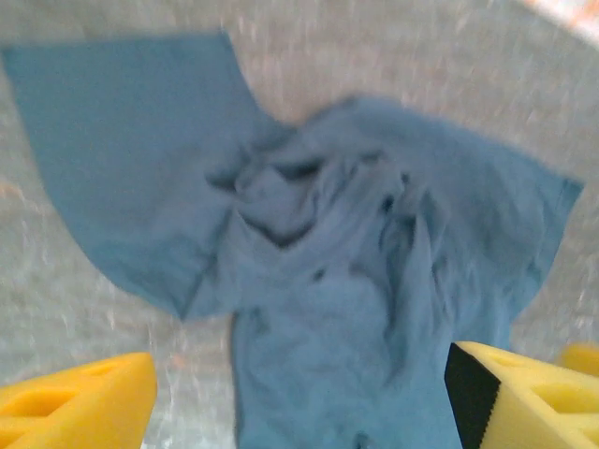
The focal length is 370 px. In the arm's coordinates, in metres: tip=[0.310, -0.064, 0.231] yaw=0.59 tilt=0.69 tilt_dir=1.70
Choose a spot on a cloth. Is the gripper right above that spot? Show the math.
Cloth: pixel (369, 236)
Going straight down, the gripper lands at: (210, 310)
Gap right in the picture ~ 0.144 m
Gap up in the picture ~ 0.065 m
Picture right, in the arm's axes = (cos(yaw), sin(yaw)) = (cos(0.59), sin(0.59)) = (0.831, 0.556)
Picture up, in the arm's axes = (-sin(yaw), cos(yaw)) = (-0.556, 0.831)
Move = gap right * picture right + gap up * picture up = 0.144 * (0.831, 0.556) + 0.065 * (-0.556, 0.831) = (0.084, 0.134) m
New position = tip + move = (0.310, -0.064) + (0.084, 0.134) = (0.394, 0.070) m
Length of the move = sqrt(0.084**2 + 0.134**2) = 0.158 m
Lined up (within 0.02 m)? 0.158 >= 0.02, so no
